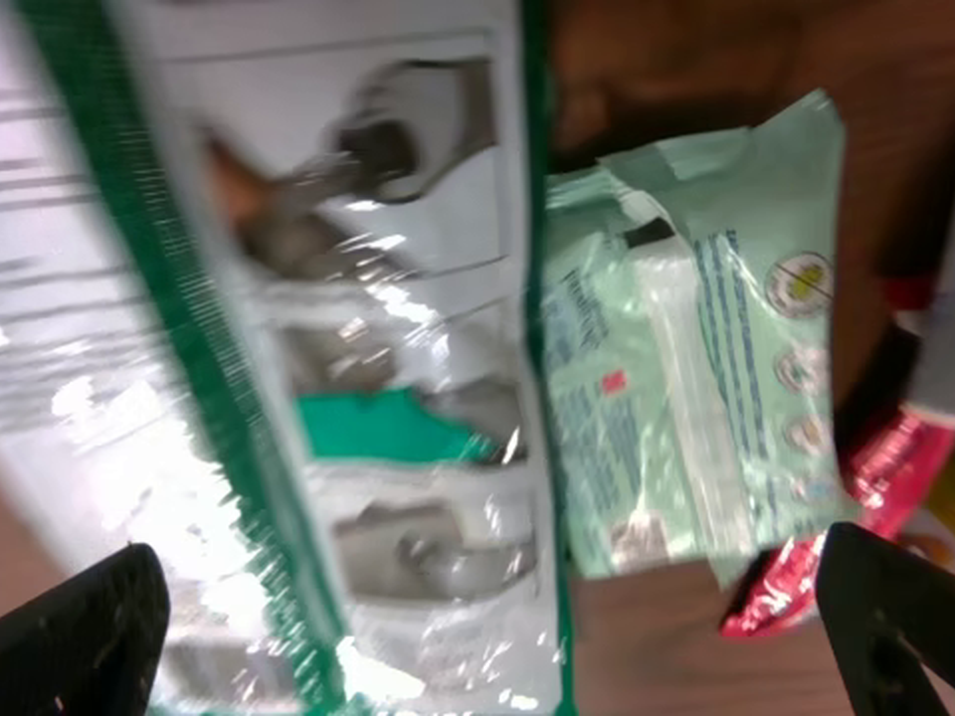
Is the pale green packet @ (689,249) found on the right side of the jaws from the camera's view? Yes
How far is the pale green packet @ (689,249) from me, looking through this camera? 12.6 centimeters
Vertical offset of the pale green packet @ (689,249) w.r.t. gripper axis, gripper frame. 3.8 centimeters up
